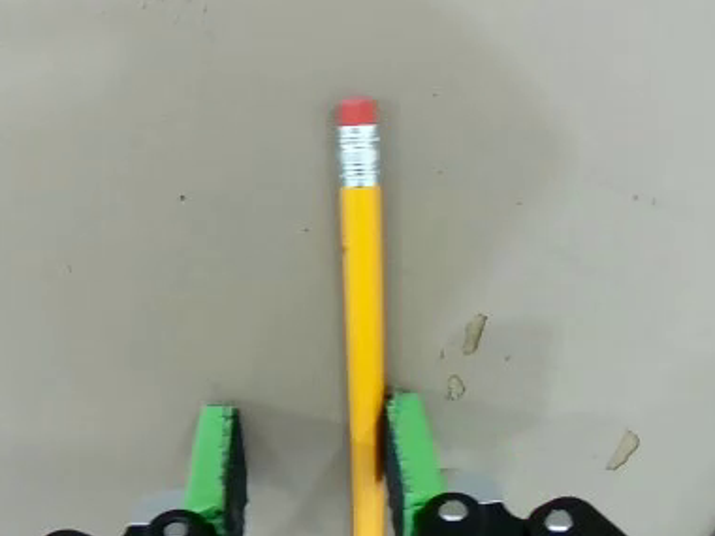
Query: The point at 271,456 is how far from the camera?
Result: Approx. 6.4 inches.
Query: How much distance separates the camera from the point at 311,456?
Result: Approx. 6.4 inches.
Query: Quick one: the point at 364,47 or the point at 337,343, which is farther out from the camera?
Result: The point at 337,343.
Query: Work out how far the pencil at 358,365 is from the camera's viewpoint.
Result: Approx. 5.9 inches.
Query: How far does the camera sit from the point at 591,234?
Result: Approx. 5.9 inches.
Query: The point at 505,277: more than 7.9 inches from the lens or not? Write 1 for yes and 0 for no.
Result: 0
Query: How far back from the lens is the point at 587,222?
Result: Approx. 5.9 inches.
